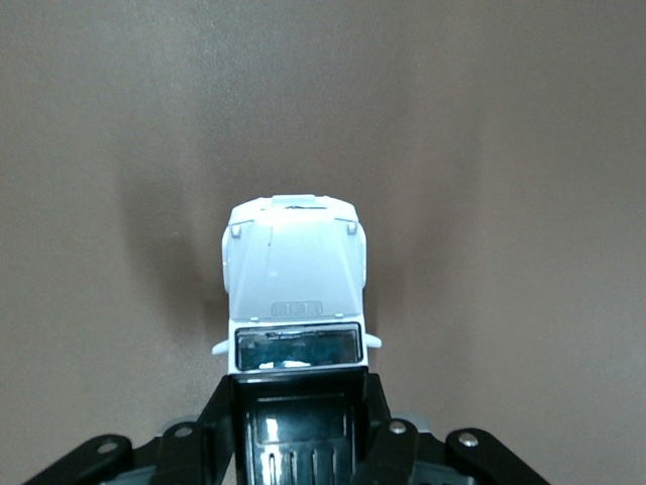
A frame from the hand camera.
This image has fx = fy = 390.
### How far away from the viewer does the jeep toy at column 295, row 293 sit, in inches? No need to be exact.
5 inches or so.

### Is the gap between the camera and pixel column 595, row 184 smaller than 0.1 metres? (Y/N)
N

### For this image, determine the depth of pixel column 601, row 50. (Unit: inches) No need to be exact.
Approximately 7 inches.

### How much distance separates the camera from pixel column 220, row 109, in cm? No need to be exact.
Somewhere near 15 centimetres.

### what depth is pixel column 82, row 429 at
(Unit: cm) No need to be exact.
Pixel column 82, row 429 sits about 16 centimetres away.

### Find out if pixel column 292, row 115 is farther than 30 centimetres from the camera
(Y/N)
N

